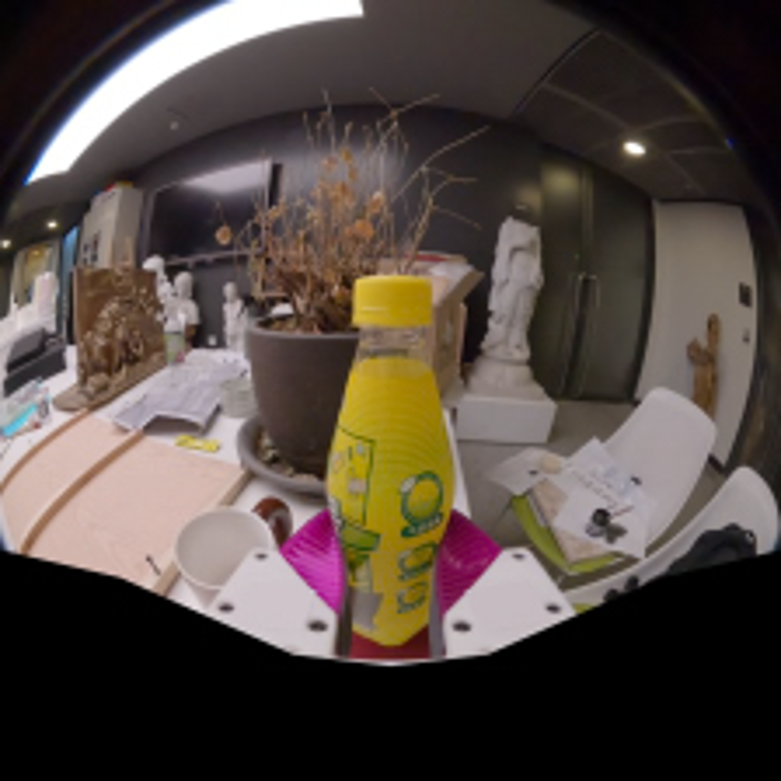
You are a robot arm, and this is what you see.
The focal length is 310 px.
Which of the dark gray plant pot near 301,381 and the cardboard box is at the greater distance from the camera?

The cardboard box.

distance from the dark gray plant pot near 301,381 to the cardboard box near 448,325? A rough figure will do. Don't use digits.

Forty-one centimetres.

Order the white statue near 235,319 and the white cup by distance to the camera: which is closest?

The white cup.

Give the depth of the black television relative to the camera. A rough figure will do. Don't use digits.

Two hundred eight centimetres.

